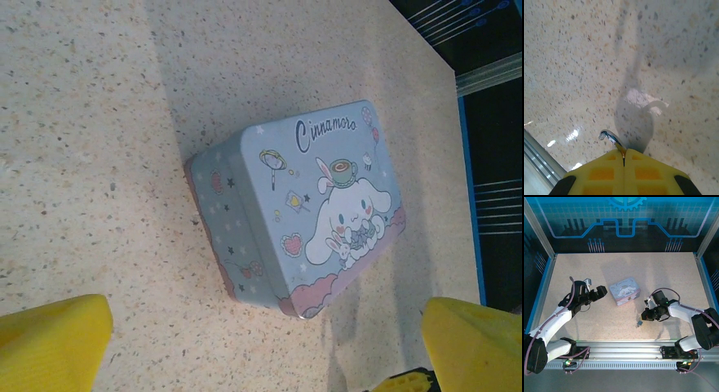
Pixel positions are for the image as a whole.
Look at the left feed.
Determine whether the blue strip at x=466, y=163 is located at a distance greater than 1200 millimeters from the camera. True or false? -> False
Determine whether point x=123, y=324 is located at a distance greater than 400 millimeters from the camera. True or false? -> False
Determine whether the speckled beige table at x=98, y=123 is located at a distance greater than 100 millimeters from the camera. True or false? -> True
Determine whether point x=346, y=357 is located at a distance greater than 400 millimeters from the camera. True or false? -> False
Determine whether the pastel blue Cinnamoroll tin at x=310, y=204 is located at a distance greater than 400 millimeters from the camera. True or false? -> False
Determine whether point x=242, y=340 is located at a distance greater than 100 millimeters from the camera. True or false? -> True
